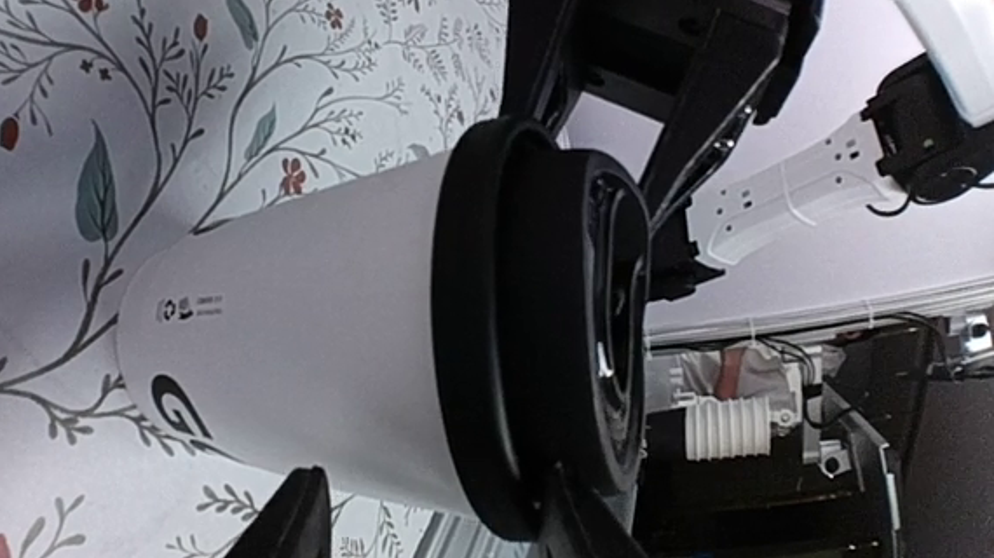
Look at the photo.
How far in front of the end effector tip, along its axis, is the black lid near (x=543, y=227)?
1.8 cm
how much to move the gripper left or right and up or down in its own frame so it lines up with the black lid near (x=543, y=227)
1.7 cm right and 4.3 cm up
